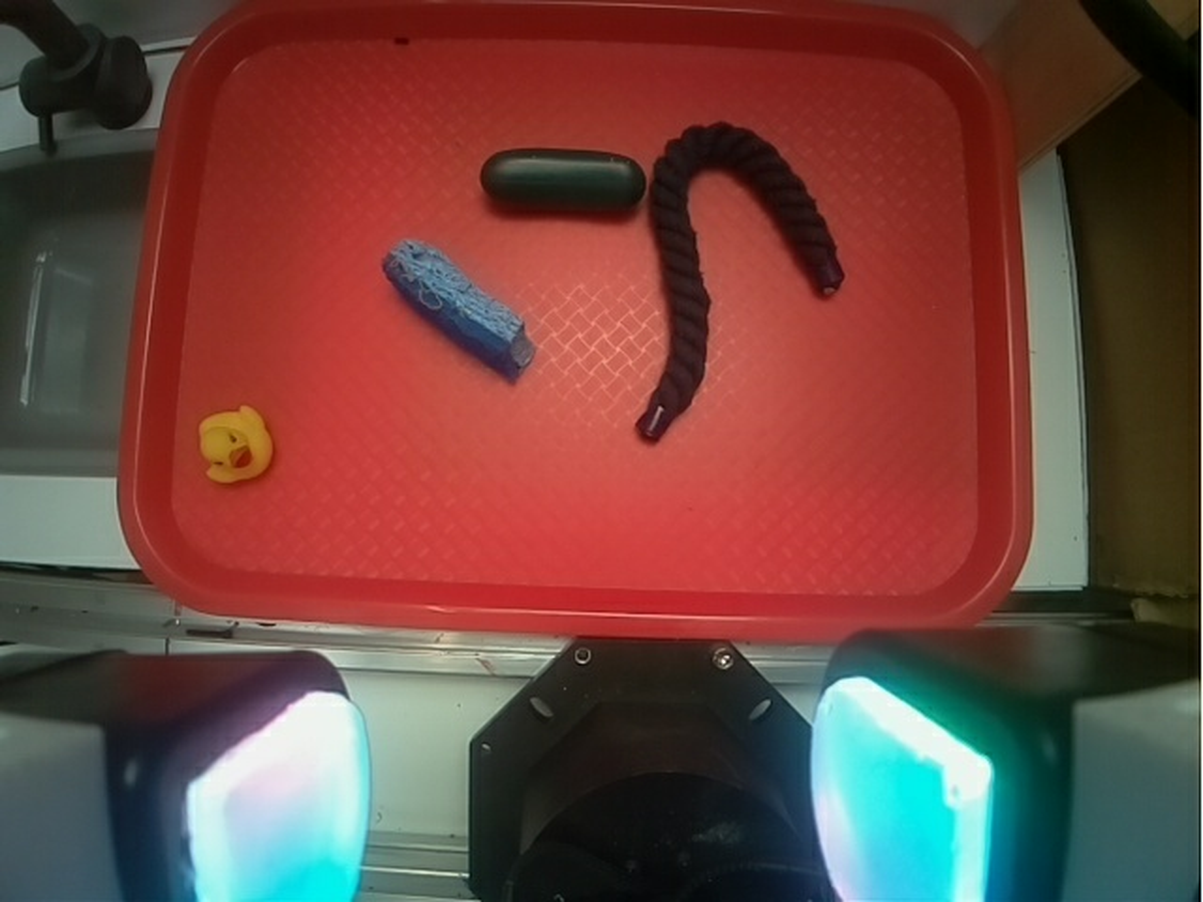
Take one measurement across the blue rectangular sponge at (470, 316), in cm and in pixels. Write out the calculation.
Real size: about 7.5 cm
Edges: (392, 252), (528, 364)
Apparent size = sqrt((528 - 392)^2 + (364 - 252)^2) = 176 px
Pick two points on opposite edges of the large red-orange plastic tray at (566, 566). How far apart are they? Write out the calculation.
Real size: about 40.8 cm
Edges: (136, 321), (1023, 321)
Apparent size = 1023 - 136 = 887 px
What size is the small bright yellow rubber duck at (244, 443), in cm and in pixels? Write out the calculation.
Real size: about 2.9 cm
Edges: (201, 455), (270, 436)
Apparent size = sqrt((270 - 201)^2 + (455 - 436)^2) = 72 px
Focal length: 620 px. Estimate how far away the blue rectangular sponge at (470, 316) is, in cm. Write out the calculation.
Distance from the camera = focal length * real size / apparent size = 620 * 7.5 / 176 = 26.4 cm
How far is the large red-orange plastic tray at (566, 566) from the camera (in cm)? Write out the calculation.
Distance from the camera = focal length * real size / apparent size = 620 * 40.8 / 887 = 28.5 cm
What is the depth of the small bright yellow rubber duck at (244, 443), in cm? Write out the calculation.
Distance from the camera = focal length * real size / apparent size = 620 * 2.9 / 72 = 25.0 cm
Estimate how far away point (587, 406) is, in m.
0.28
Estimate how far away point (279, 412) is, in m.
0.29
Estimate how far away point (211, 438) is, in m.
0.26
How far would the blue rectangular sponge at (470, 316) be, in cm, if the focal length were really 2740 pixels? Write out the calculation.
Distance from the camera = focal length * real size / apparent size = 2740 * 7.5 / 176 = 116.8 cm
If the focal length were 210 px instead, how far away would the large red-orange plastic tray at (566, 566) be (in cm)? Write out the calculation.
Distance from the camera = focal length * real size / apparent size = 210 * 40.8 / 887 = 9.7 cm
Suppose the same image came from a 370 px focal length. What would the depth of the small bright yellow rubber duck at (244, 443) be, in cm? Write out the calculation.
Distance from the camera = focal length * real size / apparent size = 370 * 2.9 / 72 = 14.9 cm
